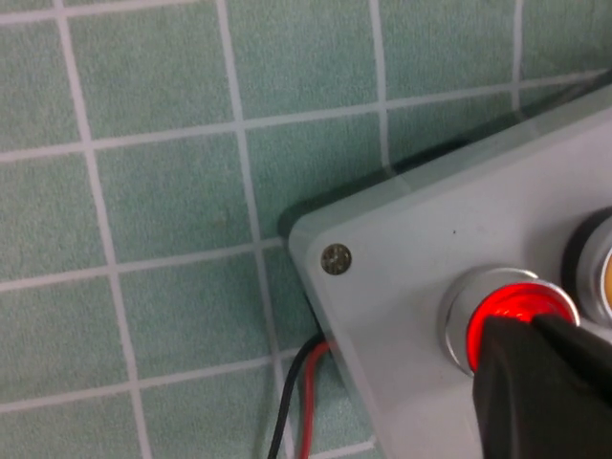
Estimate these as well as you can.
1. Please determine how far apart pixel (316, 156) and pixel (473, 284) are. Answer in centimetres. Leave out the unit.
8
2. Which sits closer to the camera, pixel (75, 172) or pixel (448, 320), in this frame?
pixel (448, 320)
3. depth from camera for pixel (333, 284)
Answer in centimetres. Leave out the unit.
13
